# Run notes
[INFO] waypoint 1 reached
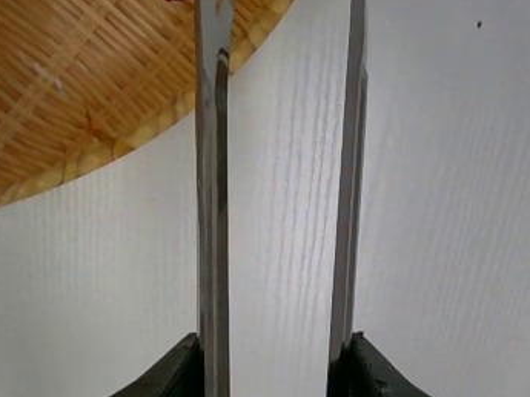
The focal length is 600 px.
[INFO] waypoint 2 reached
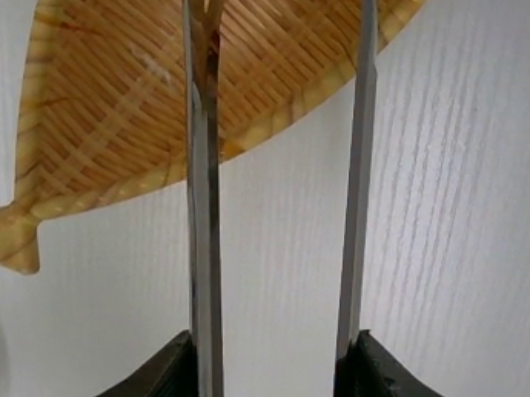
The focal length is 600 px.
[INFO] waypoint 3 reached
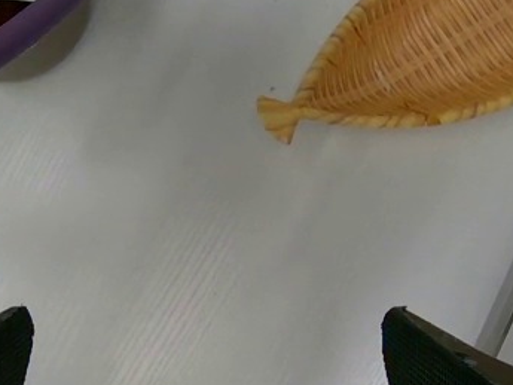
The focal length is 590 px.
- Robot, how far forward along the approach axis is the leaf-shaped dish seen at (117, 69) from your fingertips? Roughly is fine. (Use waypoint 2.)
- Approximately 114mm.
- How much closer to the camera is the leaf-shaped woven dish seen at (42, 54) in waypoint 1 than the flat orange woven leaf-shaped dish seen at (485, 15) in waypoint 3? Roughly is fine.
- 107mm.
